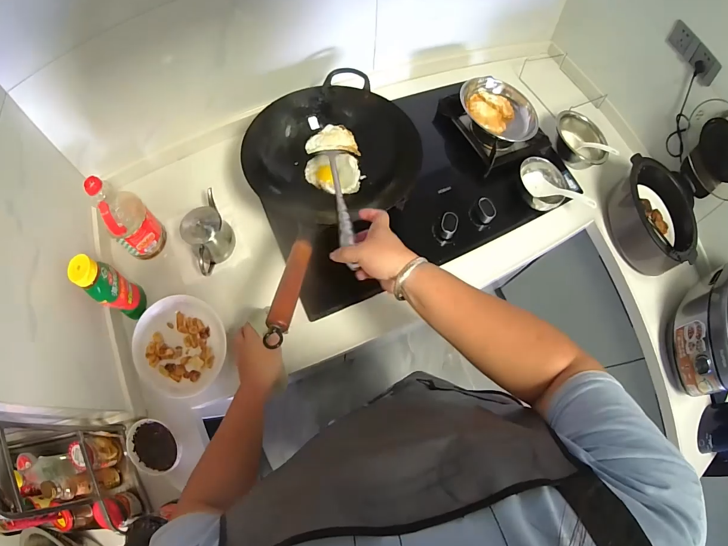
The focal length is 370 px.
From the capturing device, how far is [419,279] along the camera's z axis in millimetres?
424

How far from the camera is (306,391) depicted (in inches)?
54.12

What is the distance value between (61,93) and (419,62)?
0.93 metres

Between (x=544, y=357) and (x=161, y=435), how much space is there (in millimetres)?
637

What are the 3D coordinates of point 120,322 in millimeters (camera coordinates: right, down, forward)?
(-537, 119, 685)

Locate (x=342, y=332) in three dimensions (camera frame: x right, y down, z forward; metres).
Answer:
(-0.039, 0.114, 0.705)

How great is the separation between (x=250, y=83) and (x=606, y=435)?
0.88 meters

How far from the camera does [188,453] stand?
57.7 cm

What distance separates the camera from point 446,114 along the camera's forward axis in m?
0.87

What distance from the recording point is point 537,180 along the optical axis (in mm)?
803

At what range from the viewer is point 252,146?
64.5 cm

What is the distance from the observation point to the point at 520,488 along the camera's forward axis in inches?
8.23

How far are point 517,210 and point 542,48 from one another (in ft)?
2.41

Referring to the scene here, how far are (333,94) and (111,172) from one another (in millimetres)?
591

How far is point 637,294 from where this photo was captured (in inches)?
30.16

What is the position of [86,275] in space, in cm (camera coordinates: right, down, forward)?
(-45.9, 0.9, 48.8)

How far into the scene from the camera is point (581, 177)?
866 mm
